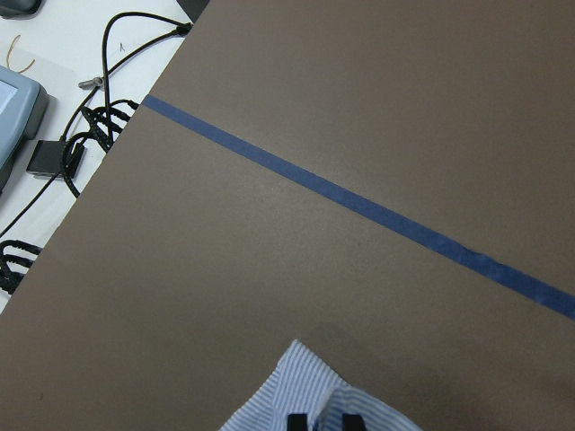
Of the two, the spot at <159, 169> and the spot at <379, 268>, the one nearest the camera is the spot at <379, 268>.
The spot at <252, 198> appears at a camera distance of 273 millimetres.
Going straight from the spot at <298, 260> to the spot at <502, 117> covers 141 millimetres.
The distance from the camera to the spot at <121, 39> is 546 millimetres.
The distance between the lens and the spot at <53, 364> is 286 millimetres.
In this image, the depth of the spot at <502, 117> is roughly 232 millimetres.
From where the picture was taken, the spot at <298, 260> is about 247 millimetres away.
